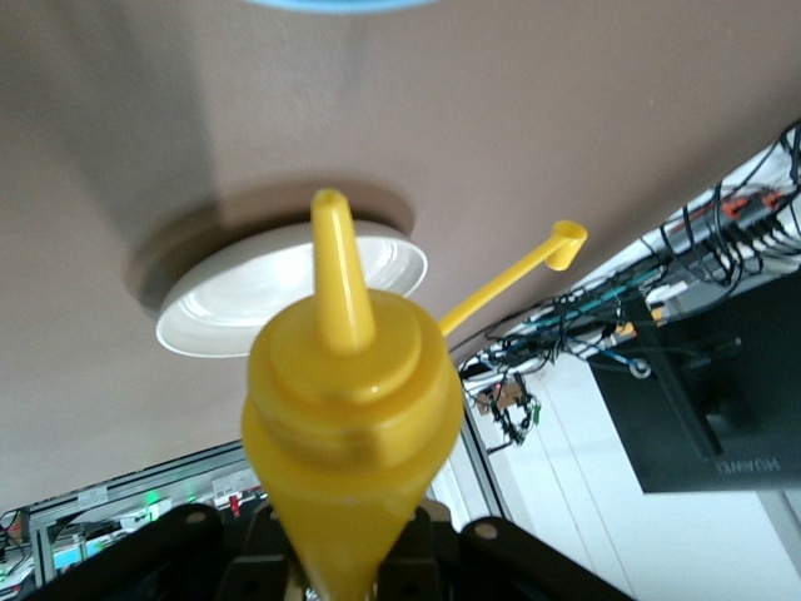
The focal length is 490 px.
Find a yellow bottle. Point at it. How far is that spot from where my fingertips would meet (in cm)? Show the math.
Where the fingertips would meet: at (371, 478), depth ≈ 16.4 cm
Yellow bottle: at (352, 416), depth ≈ 8.4 cm
Ahead = object depth - fingertip depth = 8.4 - 16.4 = -8.0 cm
Right of the fingertips ≈ 0.2 cm
Down from the fingertips ≈ -4.0 cm
Straight-line distance = √(ahead² + right² + down²) = √((-8.0)² + 0.2² + (-4.0)²) = 8.9 cm
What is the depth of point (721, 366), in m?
0.662
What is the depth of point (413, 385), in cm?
8.9
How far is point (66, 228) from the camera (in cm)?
23.4
